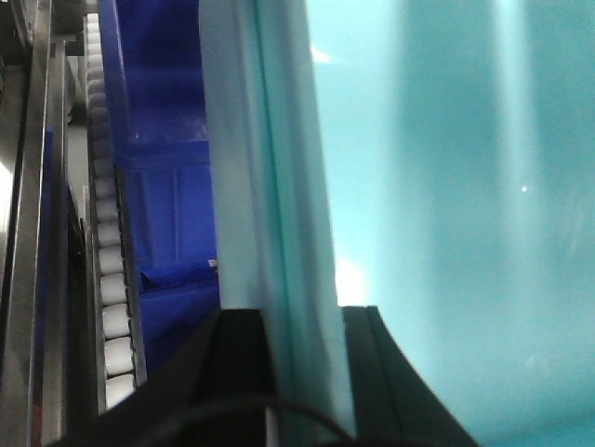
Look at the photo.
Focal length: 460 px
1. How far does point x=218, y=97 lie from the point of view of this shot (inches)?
Depth: 6 in.
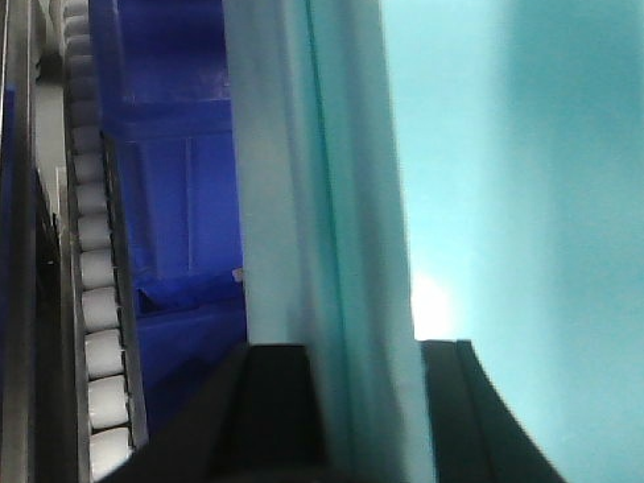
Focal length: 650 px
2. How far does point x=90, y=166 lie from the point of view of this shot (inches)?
Depth: 21 in.
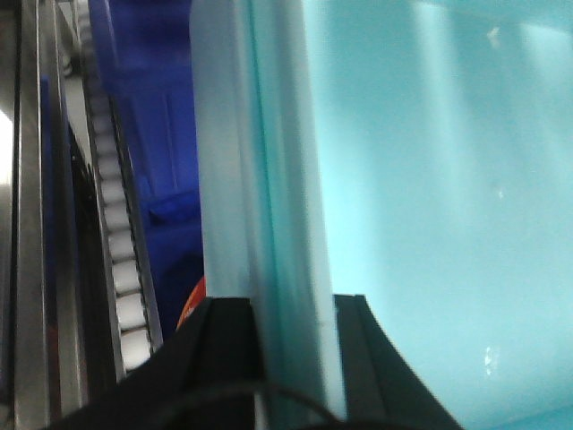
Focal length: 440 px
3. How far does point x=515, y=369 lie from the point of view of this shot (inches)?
Depth: 9 in.
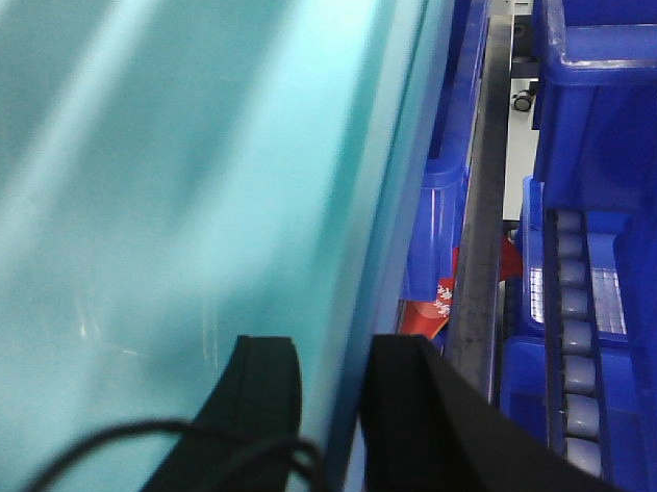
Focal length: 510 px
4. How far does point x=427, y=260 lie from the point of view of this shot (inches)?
Depth: 17 in.
